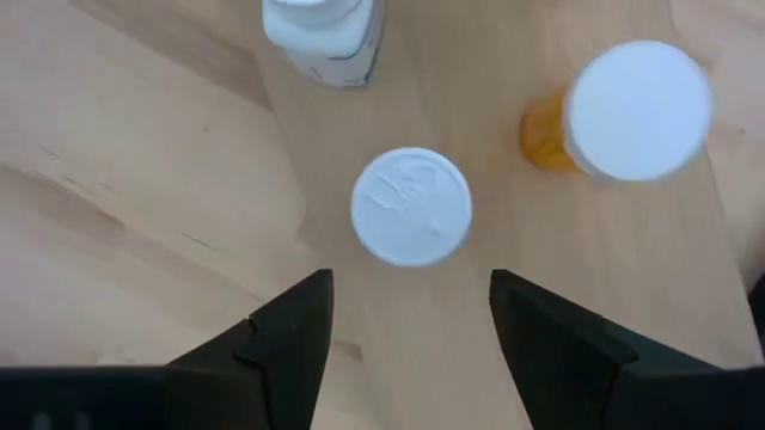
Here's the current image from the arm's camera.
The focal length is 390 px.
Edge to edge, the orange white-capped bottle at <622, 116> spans 4.2 centimeters.
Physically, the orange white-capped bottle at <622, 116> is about 7.1 centimeters in length.
